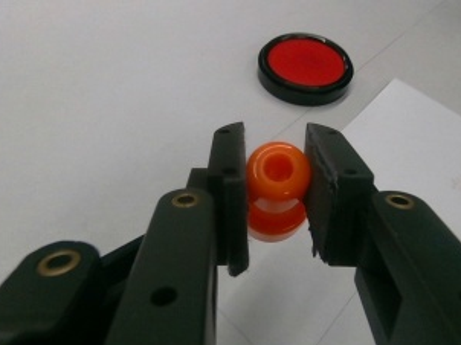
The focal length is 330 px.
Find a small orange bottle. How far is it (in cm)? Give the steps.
Position in the image: (277, 162)
Endpoints: (278, 142), (278, 240)
Size in pixels = 240 - 142 = 98 px
Physical size ≈ 3.2 cm
Depth = focal length · physical size / size in pixels = 330 · 3.2 / 98 = 10.8 cm
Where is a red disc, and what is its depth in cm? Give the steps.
Position in the image: (304, 60)
Endpoints: (269, 62), (344, 62)
Size in pixels = 344 - 269 = 75 px
Physical size ≈ 5.5 cm
Depth = focal length · physical size / size in pixels = 330 · 5.5 / 75 = 24.2 cm
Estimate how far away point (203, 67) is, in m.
0.244
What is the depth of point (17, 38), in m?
0.248
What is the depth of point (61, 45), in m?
0.248
